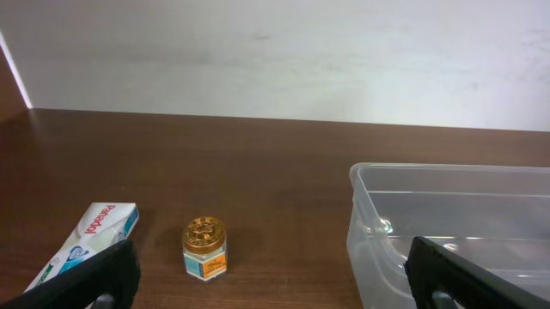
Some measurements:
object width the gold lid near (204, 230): 3.9 cm
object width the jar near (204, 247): 3.8 cm
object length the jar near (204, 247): 6.1 cm
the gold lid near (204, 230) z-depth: 26.3 cm
